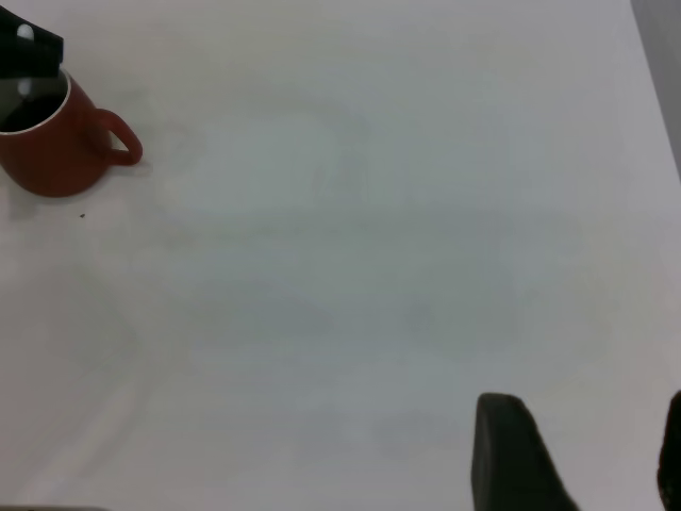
how far is point (180, 200) from point (651, 203) in real life
No need to be exact.
=> Around 0.40 m
Work out which of point (601, 472) and point (385, 191) is closer to the camera.
=> Point (601, 472)
Quick one: point (651, 203) nearer the lens than point (410, 417)? Write 1 for yes and 0 for no.
=> 0
Where along the depth axis is point (184, 478), counting from the camera? No need to be exact.
=> Around 0.46 m
